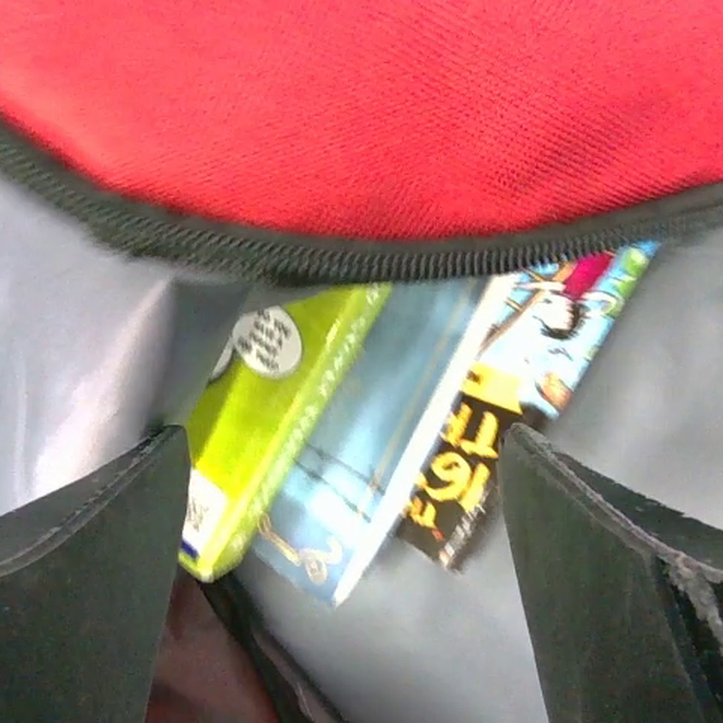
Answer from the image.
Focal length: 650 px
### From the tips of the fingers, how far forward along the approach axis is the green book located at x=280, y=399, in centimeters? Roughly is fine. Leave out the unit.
4

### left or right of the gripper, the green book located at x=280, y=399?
left

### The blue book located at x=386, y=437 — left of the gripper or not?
no

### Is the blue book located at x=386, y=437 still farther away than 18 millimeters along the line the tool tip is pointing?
yes

